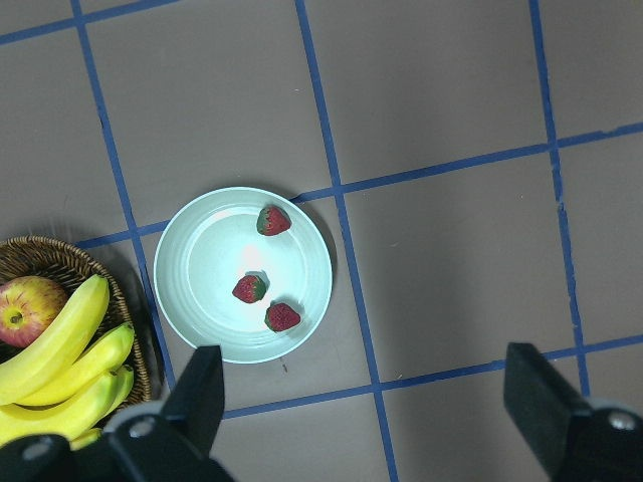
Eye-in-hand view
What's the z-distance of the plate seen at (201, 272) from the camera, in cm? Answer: I'd say 53.5 cm.
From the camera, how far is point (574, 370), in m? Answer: It's 0.544 m away.
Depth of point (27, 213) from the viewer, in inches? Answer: 21.1 in.
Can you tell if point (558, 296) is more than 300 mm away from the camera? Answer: Yep
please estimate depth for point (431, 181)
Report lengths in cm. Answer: It's roughly 51.8 cm from the lens.
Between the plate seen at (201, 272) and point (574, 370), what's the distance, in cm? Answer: Somewhere around 44.4 cm.
